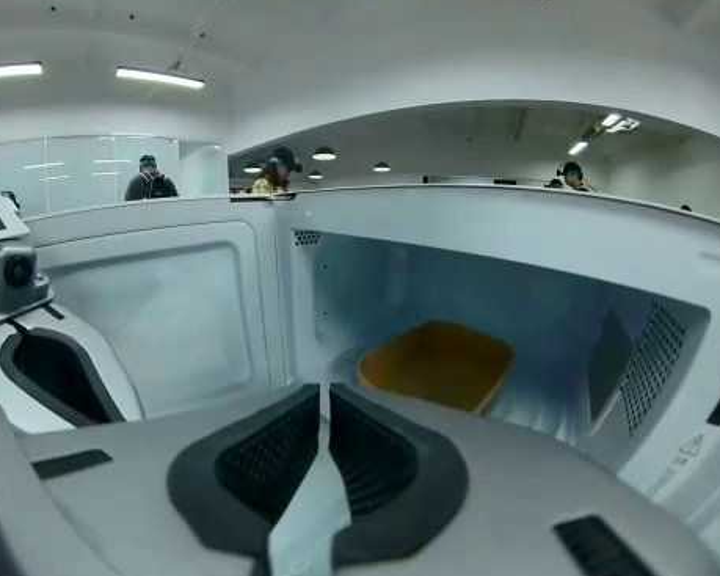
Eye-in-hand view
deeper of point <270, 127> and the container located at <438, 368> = point <270, 127>
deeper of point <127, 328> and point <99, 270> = point <127, 328>
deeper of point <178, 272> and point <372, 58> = point <372, 58>
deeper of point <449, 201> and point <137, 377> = point <137, 377>
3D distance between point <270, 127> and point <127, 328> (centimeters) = 419.8
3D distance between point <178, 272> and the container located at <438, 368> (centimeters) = 30.0
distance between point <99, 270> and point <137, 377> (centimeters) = 10.4
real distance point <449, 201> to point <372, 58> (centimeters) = 335.5
